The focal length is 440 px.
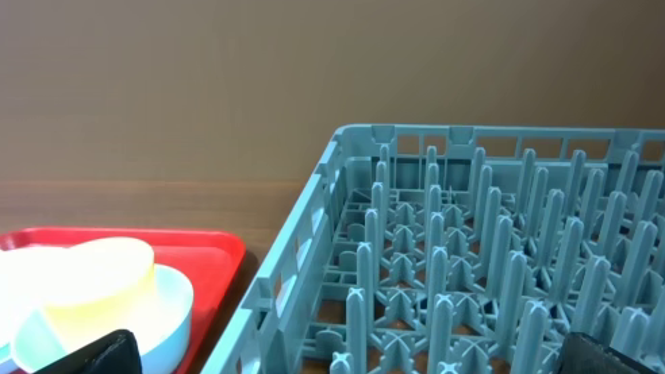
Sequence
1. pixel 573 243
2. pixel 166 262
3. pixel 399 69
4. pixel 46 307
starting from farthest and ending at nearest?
1. pixel 399 69
2. pixel 166 262
3. pixel 573 243
4. pixel 46 307

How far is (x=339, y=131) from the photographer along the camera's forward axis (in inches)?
20.72

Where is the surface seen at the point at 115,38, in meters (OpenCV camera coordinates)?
(-0.280, -0.192, 0.578)

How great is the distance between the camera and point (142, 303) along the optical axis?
0.30m

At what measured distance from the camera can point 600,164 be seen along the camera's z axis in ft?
1.56

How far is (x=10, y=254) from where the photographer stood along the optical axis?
45.1 centimetres

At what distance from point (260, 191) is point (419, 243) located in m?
0.26

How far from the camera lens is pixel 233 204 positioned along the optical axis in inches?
23.05

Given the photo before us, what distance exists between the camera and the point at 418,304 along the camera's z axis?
1.183 ft

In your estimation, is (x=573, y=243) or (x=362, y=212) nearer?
(x=573, y=243)

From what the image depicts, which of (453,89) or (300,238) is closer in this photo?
(300,238)

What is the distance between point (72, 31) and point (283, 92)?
0.28 m

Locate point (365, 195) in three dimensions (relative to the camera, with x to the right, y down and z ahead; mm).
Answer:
(42, 10, 549)

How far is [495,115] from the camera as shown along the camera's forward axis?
0.56 metres

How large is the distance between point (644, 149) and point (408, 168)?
275 mm

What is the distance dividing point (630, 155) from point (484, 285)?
238mm

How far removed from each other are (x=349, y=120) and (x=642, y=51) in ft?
1.20

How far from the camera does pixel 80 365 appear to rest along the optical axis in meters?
0.08

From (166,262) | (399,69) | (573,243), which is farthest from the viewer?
(399,69)

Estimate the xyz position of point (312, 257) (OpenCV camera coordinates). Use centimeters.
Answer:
(-1.6, 5.8, 36.3)

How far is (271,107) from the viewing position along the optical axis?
593 millimetres

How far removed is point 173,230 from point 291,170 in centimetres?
19.5

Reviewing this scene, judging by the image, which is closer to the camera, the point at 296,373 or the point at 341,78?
the point at 296,373
